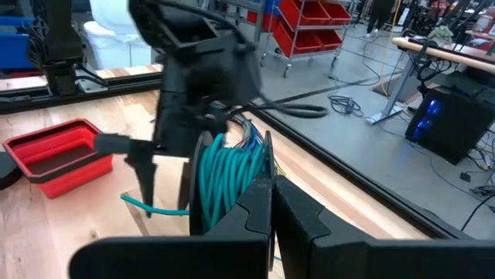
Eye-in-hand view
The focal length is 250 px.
(1) Estimate how far the teal coil seen at (224, 182) sits to the left or right of the gripper tips.
Solution: It comes to 0.02m to the left.
